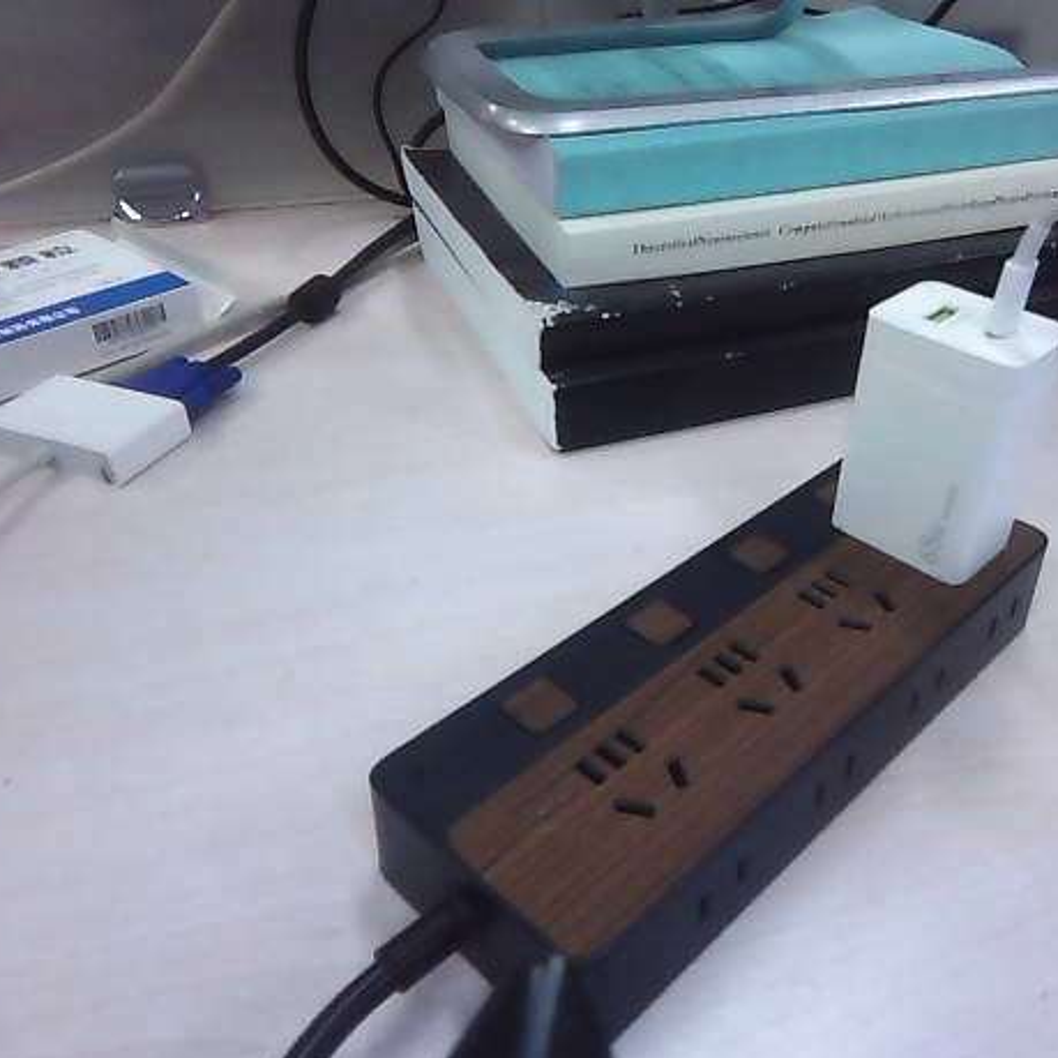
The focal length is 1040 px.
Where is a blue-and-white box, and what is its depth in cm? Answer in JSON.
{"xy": [26, 310], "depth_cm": 42.1}
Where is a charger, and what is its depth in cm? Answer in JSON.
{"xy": [941, 432], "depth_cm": 26.6}
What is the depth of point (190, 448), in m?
0.386
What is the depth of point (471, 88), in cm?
41.3
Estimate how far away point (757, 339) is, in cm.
41.1
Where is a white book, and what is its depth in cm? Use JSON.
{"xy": [812, 227], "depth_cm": 42.1}
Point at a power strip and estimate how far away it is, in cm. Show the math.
Position in the image: (699, 764)
Edges: (509, 678), (741, 909)
Span in the image = √((741 − 509)² + (909 − 678)²) = 327 px
Real span ≈ 7.5 cm
Distance from the camera = focal length × real span ÷ span in the image = 1040 × 7.5 ÷ 327 = 23.9 cm
